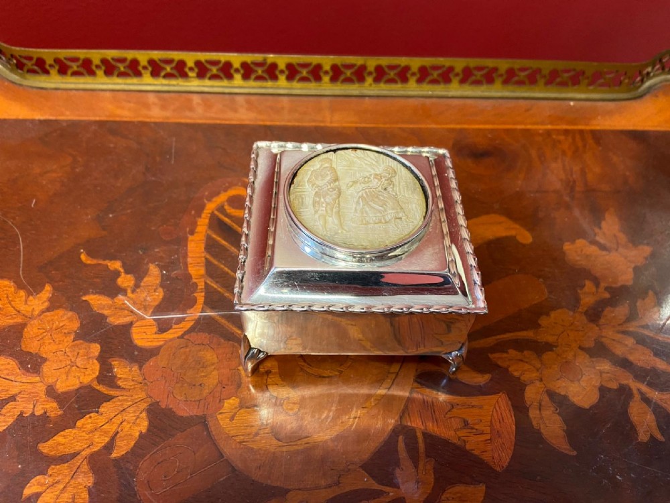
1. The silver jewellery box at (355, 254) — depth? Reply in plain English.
The camera is 26.0 cm from the silver jewellery box at (355, 254).
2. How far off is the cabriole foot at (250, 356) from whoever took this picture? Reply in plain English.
Its depth is about 28.1 cm.
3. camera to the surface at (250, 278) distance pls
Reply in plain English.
About 26.3 cm from the camera.
